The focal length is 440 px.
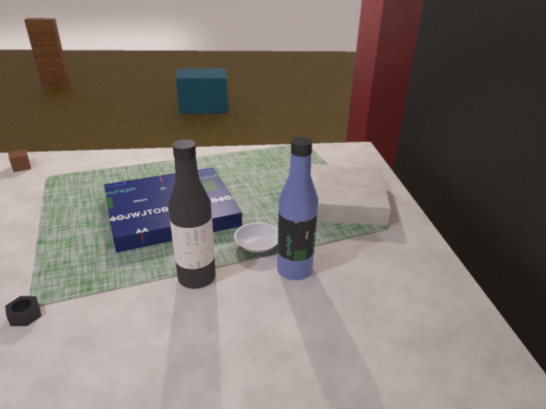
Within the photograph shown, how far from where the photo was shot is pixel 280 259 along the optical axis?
704mm

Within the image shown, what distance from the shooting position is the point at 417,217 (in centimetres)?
87.1

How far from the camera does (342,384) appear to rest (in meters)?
0.55

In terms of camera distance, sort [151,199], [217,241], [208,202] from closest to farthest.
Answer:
1. [208,202]
2. [217,241]
3. [151,199]

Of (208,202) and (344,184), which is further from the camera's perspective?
(344,184)

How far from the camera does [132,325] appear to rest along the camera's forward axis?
24.72 inches

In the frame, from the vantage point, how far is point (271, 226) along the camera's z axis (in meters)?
0.80

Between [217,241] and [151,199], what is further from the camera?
[151,199]

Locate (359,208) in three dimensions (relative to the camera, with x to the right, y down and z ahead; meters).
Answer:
(0.164, 0.007, 0.827)

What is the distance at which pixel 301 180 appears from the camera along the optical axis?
0.63 meters

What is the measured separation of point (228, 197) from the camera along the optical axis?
33.95 inches

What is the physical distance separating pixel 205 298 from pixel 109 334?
0.459 ft

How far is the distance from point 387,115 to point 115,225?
121.6 cm

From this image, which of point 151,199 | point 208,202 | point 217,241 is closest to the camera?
point 208,202

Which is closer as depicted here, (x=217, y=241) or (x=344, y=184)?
(x=217, y=241)

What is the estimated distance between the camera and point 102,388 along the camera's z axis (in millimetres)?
544

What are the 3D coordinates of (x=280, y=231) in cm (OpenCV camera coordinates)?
(1.2, 4.2, 67.7)

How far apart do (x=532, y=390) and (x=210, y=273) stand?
469 mm

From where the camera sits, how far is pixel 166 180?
3.003 feet

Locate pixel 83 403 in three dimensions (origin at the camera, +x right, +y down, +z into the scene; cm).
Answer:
(-22.1, 23.3, 52.7)

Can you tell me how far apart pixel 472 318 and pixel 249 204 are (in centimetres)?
46.4

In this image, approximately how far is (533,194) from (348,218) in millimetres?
317

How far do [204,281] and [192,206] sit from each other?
137mm
